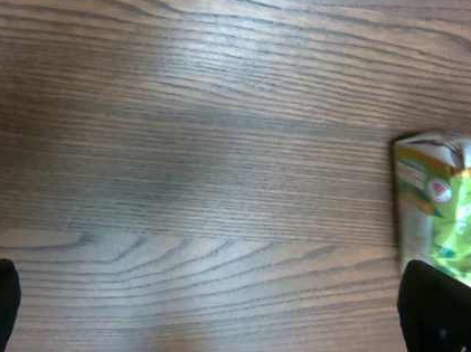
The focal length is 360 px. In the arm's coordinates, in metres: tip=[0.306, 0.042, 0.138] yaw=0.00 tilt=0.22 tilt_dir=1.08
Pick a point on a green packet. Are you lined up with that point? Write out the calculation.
Green packet: pixel (449, 165)
Going straight down, the gripper lands at: (178, 143)
Gap right in the picture ≈ 0.165 m
Gap up in the picture ≈ -0.007 m
Picture right, in the arm's axes = (cos(yaw), sin(yaw)) = (cos(0.00), sin(0.00)) = (1.000, 0.000)
Picture up, in the arm's axes = (-sin(yaw), cos(yaw)) = (0.000, 1.000)
Move = gap right × picture right + gap up × picture up = 0.165 × (1.000, 0.000) + (-0.007) × (0.000, 1.000) = (0.165, -0.007) m
Target = tip + move = (0.306, 0.042) + (0.165, -0.007) = (0.471, 0.035) m
Distance to move = √(0.165² + (-0.007)²) = 0.165 m
Lined up (within 0.02 m)? 0.165 ≥ 0.02, so no
